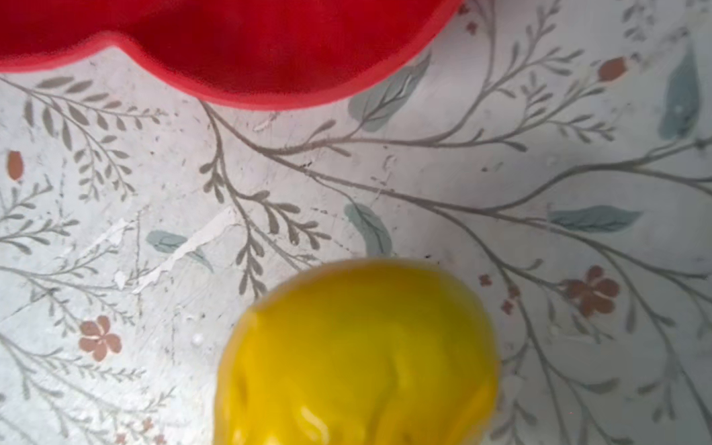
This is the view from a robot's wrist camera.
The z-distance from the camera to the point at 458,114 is 15.3 centimeters.
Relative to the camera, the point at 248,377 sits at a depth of 6.5 centimeters.
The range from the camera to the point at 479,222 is 15.1 centimeters.
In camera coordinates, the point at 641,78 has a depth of 15.5 centimeters.
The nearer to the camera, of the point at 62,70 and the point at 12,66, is the point at 12,66.
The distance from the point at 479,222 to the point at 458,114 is 3.4 centimeters.
